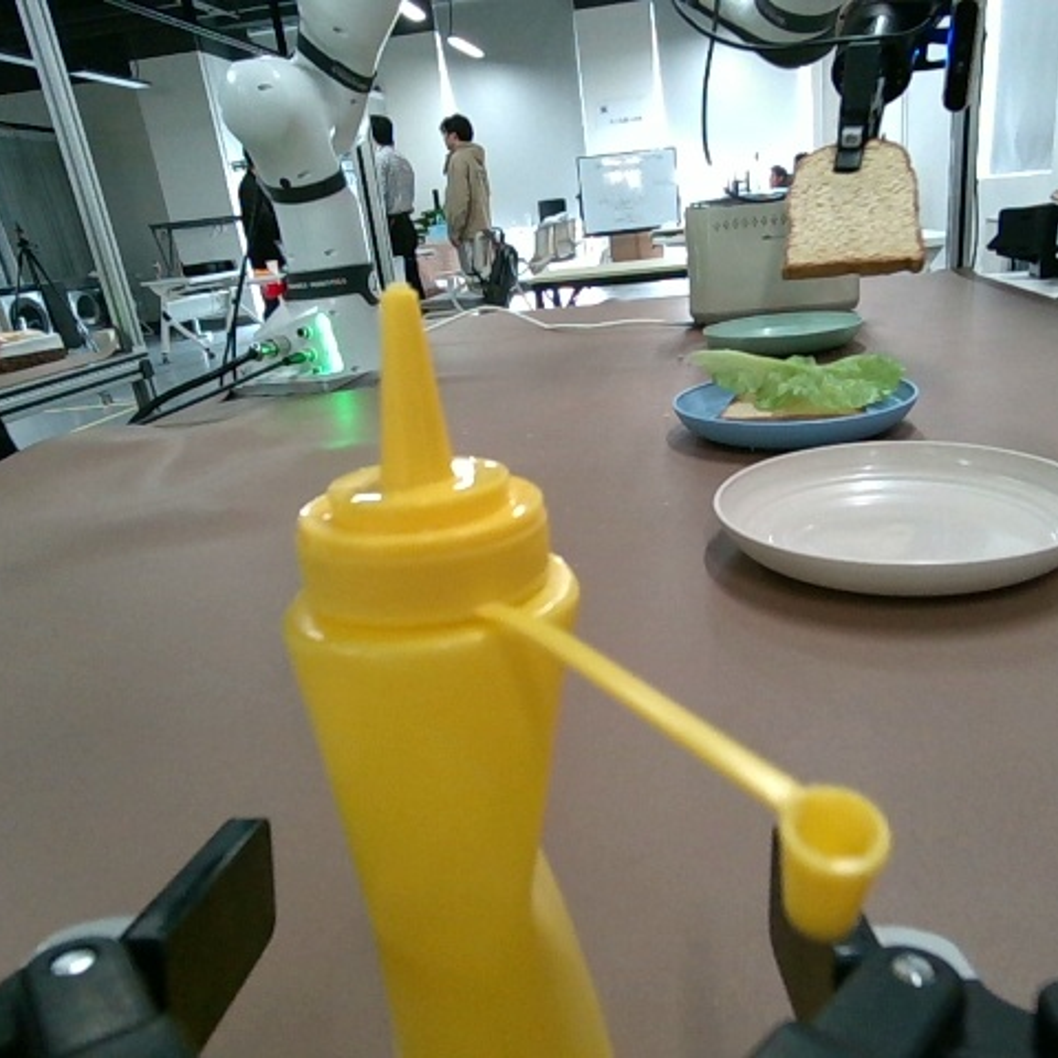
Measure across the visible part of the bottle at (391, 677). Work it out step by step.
Real size ≈ 4.1 cm
Opposite edges: (300, 684), (560, 666)
Size in pixels = √((560 − 300)² + (684 − 666)²) = 261 px
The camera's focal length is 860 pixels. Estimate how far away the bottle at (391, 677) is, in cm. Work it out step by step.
Distance = focal length × real size / size in pixels = 860 × 4.1 / 261 = 13.5 cm
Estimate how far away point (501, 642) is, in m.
0.13
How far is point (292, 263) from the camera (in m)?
1.11
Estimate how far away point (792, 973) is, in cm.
13.1
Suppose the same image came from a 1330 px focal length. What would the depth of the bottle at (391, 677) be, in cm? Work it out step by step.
Distance = focal length × real size / size in pixels = 1330 × 4.1 / 261 = 20.9 cm
